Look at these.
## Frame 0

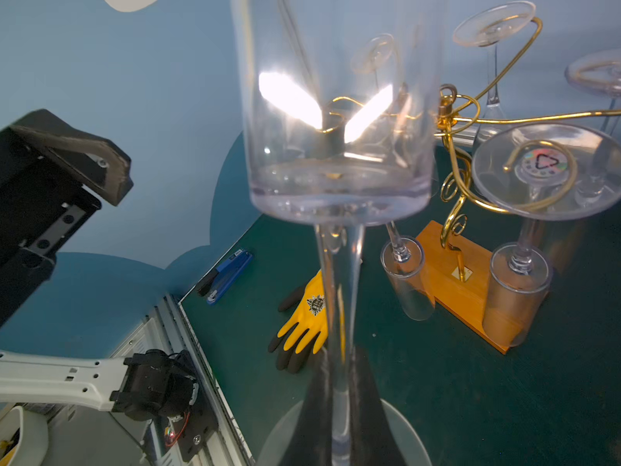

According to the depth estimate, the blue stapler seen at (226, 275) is 713 mm from the camera.
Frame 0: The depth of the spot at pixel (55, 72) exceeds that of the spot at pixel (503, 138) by 372 mm.
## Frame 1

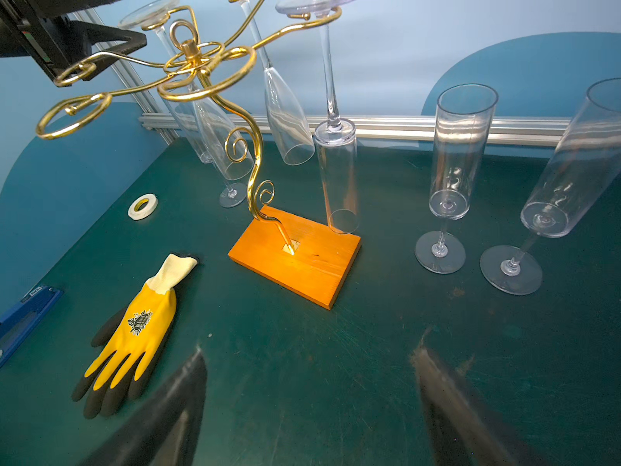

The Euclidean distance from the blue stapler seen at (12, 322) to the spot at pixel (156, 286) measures 317 mm.
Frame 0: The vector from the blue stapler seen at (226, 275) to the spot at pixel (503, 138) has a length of 673 mm.
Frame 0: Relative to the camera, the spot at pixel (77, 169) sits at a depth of 196 mm.
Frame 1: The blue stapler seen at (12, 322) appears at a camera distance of 506 mm.
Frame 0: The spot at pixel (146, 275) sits 763 mm from the camera.
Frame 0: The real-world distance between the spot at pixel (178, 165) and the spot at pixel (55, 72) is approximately 259 mm.
